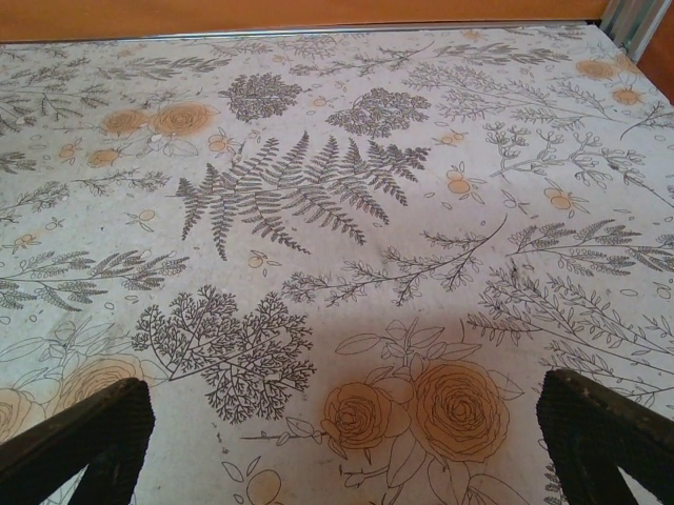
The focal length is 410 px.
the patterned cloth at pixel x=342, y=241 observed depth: 0.216 metres
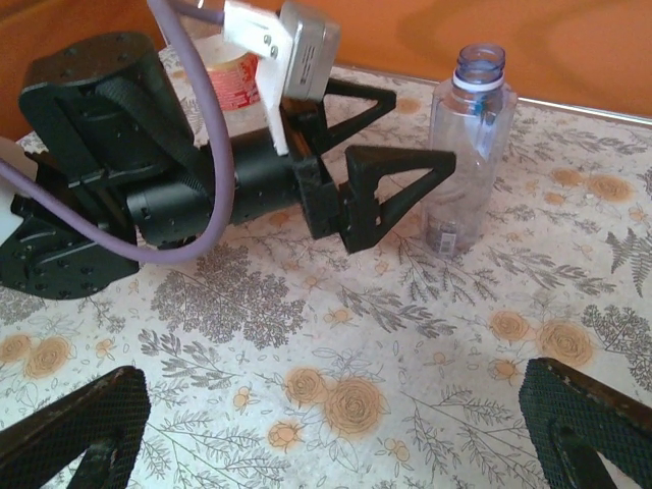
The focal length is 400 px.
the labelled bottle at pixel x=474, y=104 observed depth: 0.259 metres
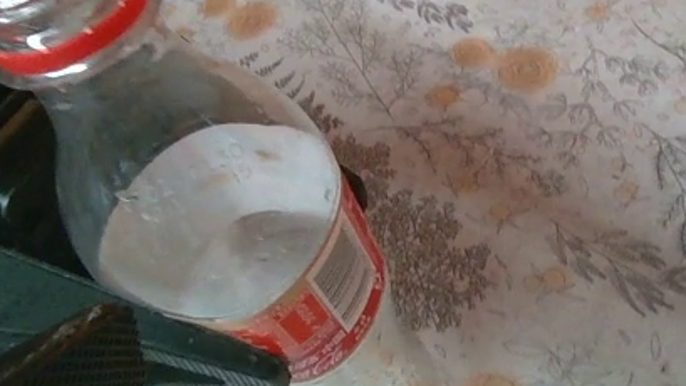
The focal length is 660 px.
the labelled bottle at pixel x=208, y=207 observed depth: 0.140 metres
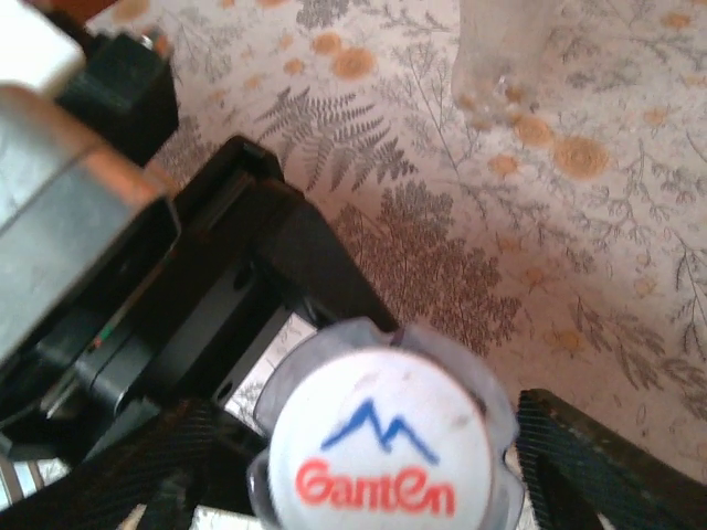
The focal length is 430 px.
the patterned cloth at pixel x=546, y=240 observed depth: 0.298 metres
